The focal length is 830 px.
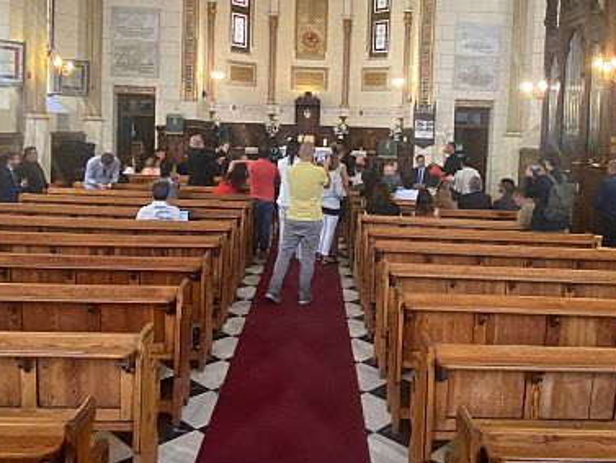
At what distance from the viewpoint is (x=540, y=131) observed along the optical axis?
57.4ft

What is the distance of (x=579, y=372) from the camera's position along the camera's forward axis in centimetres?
371

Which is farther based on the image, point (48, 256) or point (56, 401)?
point (48, 256)

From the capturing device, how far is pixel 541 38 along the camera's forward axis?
18.2 meters

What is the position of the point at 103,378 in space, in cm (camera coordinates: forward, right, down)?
(382, -92, 66)

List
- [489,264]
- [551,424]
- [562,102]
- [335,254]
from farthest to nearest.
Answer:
[562,102]
[335,254]
[489,264]
[551,424]

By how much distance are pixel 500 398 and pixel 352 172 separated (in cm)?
1491

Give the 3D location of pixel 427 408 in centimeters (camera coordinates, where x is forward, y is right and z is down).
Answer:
(372, 54, 79)

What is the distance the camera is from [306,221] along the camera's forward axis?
756cm

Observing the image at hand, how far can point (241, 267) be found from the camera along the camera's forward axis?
29.7 ft

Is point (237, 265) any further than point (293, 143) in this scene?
No

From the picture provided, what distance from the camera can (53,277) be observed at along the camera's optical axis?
234 inches

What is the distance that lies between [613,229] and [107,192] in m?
6.39

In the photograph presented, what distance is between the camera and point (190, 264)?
18.9 ft

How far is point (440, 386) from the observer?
375 centimetres

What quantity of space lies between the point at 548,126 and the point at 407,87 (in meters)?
8.17

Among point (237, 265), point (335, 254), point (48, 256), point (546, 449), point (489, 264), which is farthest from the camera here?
point (335, 254)

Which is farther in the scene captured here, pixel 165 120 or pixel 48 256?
pixel 165 120

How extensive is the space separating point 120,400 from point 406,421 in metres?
1.95

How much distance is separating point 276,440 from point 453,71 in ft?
58.0

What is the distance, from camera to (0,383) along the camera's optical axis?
3.79 m

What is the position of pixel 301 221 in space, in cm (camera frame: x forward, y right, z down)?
(756, -5, -9)

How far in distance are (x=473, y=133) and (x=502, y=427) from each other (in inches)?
754
